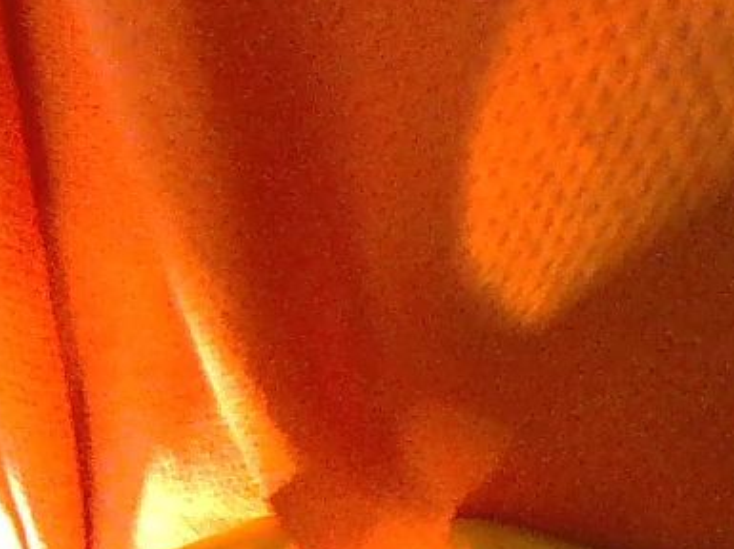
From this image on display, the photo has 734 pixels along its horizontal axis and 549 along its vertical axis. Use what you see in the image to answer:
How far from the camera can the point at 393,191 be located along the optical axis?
0.243ft

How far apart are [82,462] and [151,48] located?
3.25 inches

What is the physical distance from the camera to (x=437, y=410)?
0.273 feet

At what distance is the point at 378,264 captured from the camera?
3.12 inches

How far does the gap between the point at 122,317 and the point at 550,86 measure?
70 mm

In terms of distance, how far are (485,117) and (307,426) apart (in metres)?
0.04

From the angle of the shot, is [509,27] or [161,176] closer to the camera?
[509,27]

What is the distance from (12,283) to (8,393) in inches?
0.80

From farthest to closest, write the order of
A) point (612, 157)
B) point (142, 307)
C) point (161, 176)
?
point (142, 307) → point (161, 176) → point (612, 157)

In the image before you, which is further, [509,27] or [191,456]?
[191,456]

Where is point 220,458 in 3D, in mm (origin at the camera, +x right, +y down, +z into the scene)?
(-20, 25, 102)

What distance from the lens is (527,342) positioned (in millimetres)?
73

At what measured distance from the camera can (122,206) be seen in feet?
0.32

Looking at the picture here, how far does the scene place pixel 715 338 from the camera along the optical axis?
65 mm

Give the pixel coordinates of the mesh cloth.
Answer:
(328,98)

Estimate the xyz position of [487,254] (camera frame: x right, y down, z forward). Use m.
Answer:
(0.011, -0.002, 0.071)

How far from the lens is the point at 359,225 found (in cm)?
7.9

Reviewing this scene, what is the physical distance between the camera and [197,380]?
0.10m
